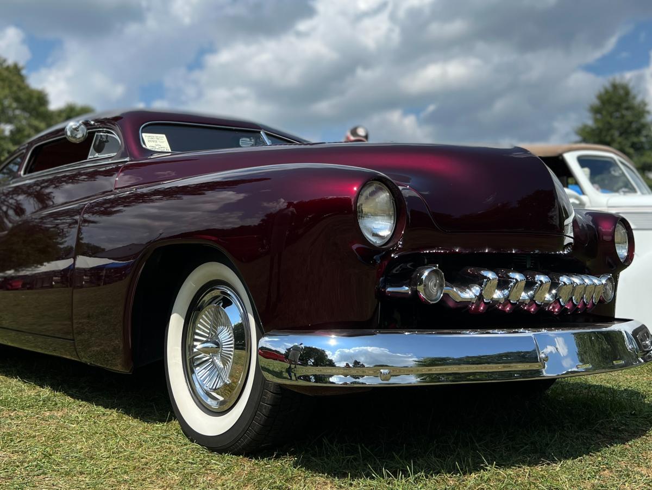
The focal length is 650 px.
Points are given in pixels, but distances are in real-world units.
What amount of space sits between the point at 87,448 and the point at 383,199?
1.40 m

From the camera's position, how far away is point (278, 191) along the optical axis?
2.08m

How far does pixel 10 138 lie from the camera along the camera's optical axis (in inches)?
1614

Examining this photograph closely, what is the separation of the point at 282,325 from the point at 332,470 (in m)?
0.51

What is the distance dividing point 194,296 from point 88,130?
5.40 feet

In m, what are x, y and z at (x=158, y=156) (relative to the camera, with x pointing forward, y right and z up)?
(3.09, -0.80, 0.42)

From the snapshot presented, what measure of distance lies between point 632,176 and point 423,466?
5.76m

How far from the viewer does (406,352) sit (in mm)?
1848

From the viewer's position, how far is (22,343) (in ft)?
10.6

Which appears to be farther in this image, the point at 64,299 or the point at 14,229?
the point at 14,229

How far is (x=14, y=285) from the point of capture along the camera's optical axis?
10.6 feet

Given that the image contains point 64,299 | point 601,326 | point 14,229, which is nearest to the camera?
point 601,326

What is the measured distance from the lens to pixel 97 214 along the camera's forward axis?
108 inches

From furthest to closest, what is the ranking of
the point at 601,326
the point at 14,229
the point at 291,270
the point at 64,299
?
the point at 14,229, the point at 64,299, the point at 601,326, the point at 291,270

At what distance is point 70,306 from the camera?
280 cm

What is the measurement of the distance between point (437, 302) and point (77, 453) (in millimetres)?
1369

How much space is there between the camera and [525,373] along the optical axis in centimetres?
198

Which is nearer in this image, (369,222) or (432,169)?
(369,222)

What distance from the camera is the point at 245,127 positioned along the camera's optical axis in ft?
12.7

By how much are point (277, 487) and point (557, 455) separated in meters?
0.99

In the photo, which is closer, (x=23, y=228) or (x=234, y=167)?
(x=234, y=167)

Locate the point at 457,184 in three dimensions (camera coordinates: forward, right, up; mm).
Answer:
(2377, 484, 221)

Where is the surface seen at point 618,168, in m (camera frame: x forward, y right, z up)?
(6.77, 3.05, 0.80)
